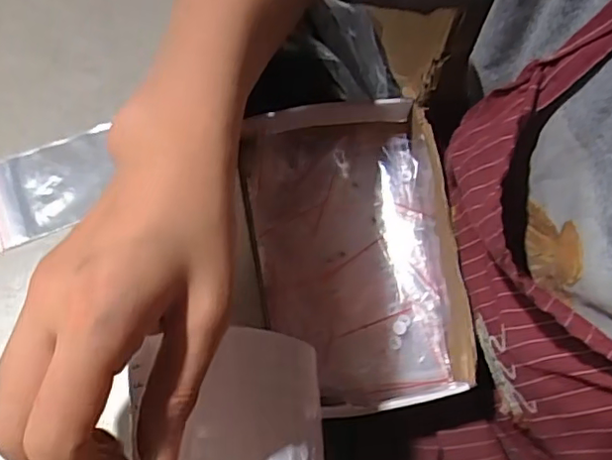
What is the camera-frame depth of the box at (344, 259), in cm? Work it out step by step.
Edge pixels: (324, 104), (386, 409)
True size across the line of sight ≈ 23.4 cm
Apparent size = √((386 - 324)² + (409 - 104)²) = 311 px
Focal length ≈ 600 px
Depth = focal length · true size / apparent size = 600 · 23.4 / 311 = 45.1 cm
